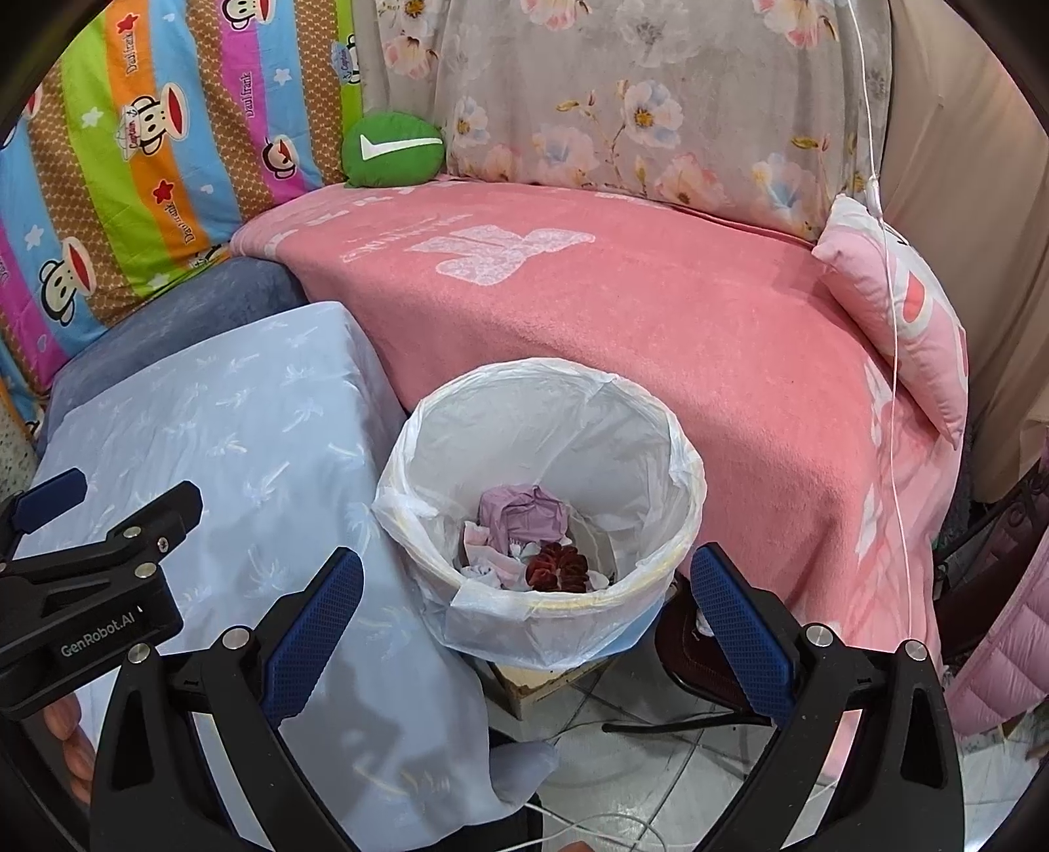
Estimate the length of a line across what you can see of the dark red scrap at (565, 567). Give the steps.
Actual span ~ 6.7 cm
Edges: (526, 566), (588, 568)
Span in pixels = sqrt((588 - 526)**2 + (568 - 566)**2) = 62 px
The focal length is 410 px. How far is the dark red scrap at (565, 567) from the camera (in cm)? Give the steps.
Distance = focal length * actual span / span in pixels = 410 * 6.7 / 62 = 44.3 cm
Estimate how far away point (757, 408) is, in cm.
32.0
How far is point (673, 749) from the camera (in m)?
0.684
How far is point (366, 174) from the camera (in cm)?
103.2
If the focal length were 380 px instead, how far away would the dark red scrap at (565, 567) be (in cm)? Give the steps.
Distance = focal length * actual span / span in pixels = 380 * 6.7 / 62 = 41.1 cm
